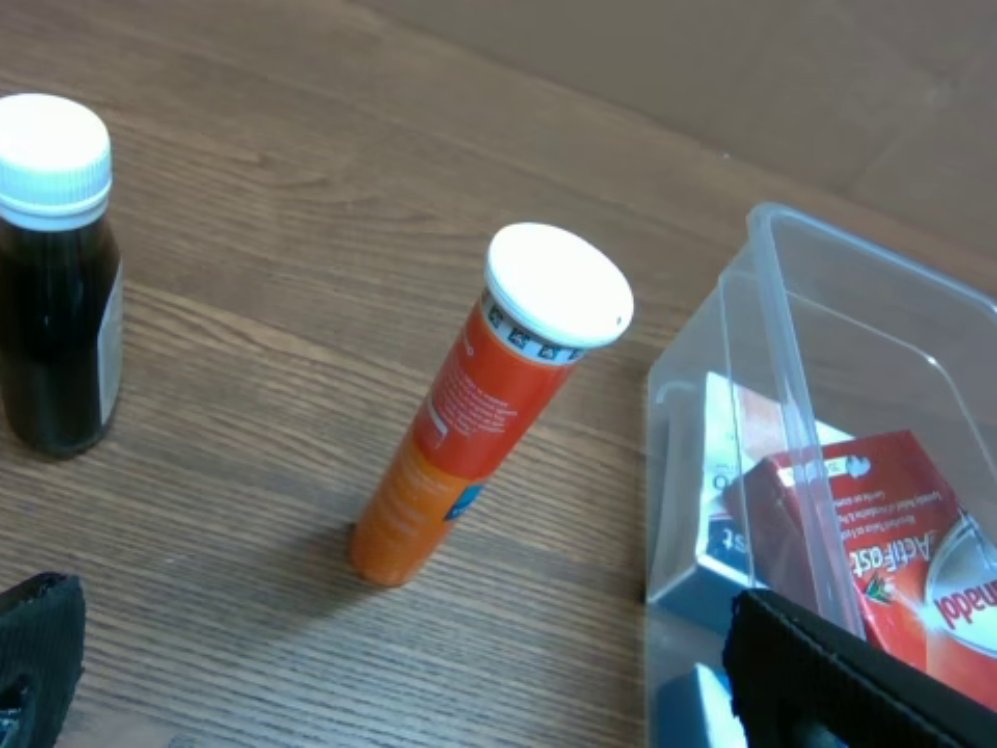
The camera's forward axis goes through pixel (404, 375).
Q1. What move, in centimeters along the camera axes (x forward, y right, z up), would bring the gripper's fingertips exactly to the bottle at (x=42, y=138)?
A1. 6.2, -8.4, 9.0

